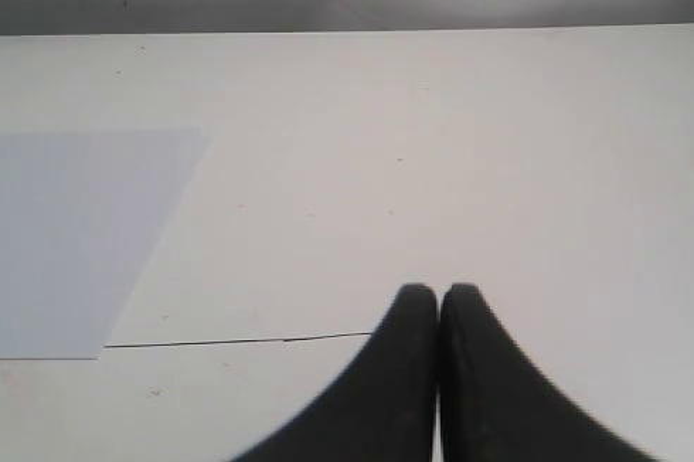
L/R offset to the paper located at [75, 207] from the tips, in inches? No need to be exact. Left: 9 inches
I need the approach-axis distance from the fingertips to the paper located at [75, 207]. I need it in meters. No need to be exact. Around 0.31 meters
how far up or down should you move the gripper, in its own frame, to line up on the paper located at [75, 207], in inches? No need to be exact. Down: 4 inches
